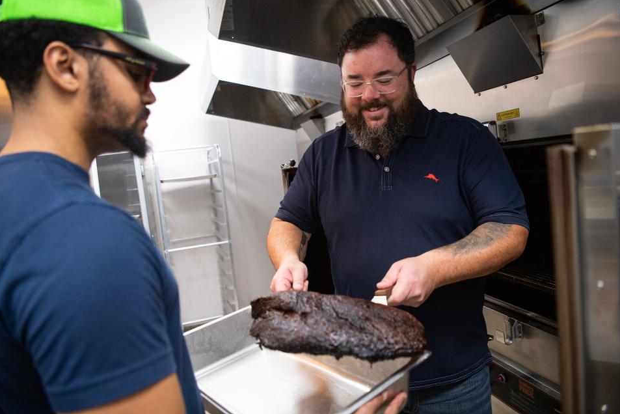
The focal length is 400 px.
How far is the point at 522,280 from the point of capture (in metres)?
1.39

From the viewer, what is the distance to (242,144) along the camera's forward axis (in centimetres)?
397

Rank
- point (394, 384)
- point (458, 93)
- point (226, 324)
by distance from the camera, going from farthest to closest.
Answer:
point (458, 93) > point (226, 324) > point (394, 384)

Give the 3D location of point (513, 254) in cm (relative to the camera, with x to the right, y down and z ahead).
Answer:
(54, 12, 106)

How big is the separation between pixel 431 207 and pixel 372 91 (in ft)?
1.31

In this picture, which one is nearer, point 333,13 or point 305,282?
point 305,282

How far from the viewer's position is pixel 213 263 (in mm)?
3930

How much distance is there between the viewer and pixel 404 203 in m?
1.19

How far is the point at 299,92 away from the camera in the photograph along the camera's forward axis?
235 cm

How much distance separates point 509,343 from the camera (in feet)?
4.90

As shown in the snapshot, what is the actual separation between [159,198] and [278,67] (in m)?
1.69

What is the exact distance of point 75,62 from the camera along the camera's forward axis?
0.57 metres

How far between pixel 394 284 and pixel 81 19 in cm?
76

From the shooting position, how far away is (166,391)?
52 centimetres

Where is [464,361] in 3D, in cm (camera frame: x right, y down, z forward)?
(43, 43, 112)

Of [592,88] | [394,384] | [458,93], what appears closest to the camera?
[394,384]

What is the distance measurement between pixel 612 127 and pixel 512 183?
0.73 meters

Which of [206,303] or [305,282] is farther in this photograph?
[206,303]

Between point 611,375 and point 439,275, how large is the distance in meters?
0.48

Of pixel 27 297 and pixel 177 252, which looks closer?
pixel 27 297

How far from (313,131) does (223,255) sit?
1.53 metres

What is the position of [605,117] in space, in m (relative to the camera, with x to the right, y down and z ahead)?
(0.95, -0.29, 1.29)

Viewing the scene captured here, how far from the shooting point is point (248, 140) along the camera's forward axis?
3.98 metres
